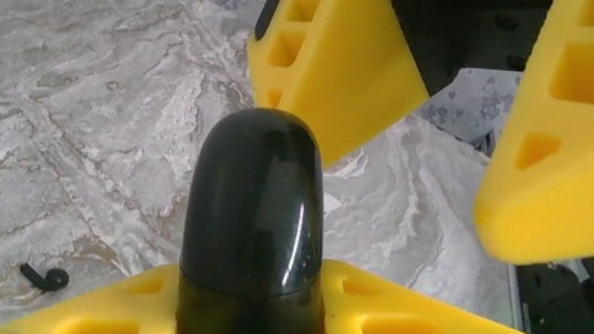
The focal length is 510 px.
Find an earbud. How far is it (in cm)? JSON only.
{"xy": [54, 280], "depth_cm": 33.0}
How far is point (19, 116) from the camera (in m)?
0.42
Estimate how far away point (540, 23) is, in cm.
13.5
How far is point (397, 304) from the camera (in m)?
0.07
